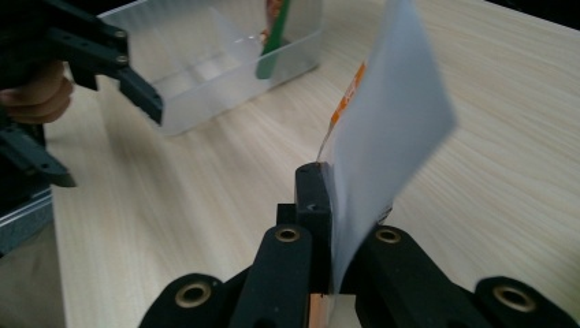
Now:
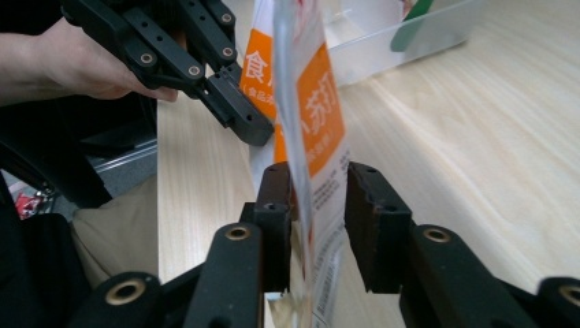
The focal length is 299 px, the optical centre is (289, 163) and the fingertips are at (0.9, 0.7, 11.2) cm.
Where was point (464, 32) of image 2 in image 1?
[315, 57]
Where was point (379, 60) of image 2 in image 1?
[251, 86]
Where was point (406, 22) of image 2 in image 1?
[264, 56]
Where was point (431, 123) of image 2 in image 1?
[295, 133]
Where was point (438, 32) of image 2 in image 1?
[294, 60]
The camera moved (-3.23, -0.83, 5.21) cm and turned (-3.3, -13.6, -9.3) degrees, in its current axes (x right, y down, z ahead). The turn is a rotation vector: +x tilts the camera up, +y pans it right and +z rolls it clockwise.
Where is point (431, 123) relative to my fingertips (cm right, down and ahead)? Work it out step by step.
In image 1: (295, 133)
Lens distortion: small
With the camera's turn undone = (295, 133) rotated by (3.3, 13.6, 9.3) degrees = (374, 121)
Parallax in x = 374 - 431 = -57 px
Pixels from centre = 374 - 289 = 85 px
Depth = (focal length × move right - pixels from centre × move ahead) / parallax = (299 × (-3.23) - 85 × 5.21) / (-57) = (-965.77 - 442.85) / (-57) = -1408.62 / (-57) = 24.7 cm
Right of the camera = (x - centre x) × depth / focal length = (431 - 289) × 24.7 / 299 = 11.7 cm
Down from the camera = (y - centre y) × depth / focal length = (123 - 163) × 24.7 / 299 = -3.3 cm
Offset = (right, down, depth) - fingertips = (11.7, -3.3, 24.7) - (0.9, 0.7, 11.2) = (10.8, -4.0, 13.5) cm
Between the fingers? no
